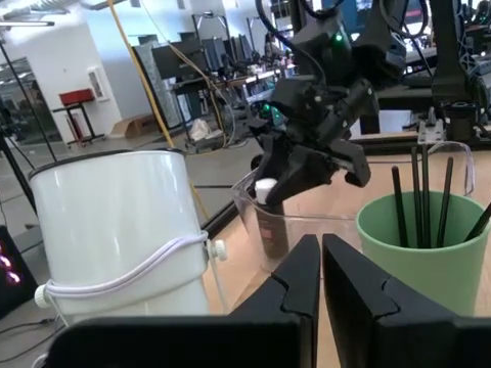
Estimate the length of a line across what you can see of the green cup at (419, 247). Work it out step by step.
Actual size ~ 7.4 cm
Edge pixels: (360, 235), (482, 260)
Apparent size = sqrt((482 - 360)**2 + (260 - 235)**2) = 125 px
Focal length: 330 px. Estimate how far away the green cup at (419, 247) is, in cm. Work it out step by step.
Depth = focal length * actual size / apparent size = 330 * 7.4 / 125 = 19.5 cm
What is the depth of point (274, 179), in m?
0.415
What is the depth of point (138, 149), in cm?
21.3
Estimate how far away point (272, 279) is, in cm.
7.4
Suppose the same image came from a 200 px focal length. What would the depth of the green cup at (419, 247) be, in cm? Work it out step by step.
Depth = focal length * actual size / apparent size = 200 * 7.4 / 125 = 11.8 cm
